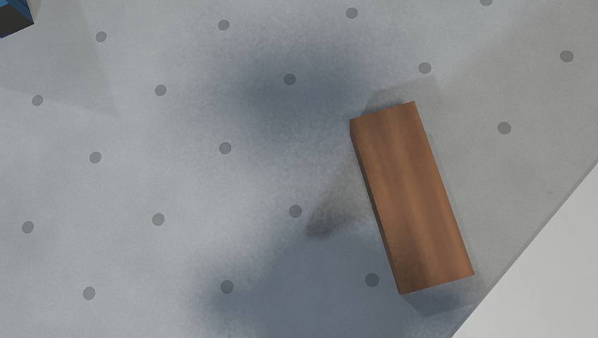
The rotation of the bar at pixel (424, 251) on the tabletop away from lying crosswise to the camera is 75 degrees.
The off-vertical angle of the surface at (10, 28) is 0 degrees.
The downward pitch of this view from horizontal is 76 degrees.
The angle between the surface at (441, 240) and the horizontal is 0 degrees.
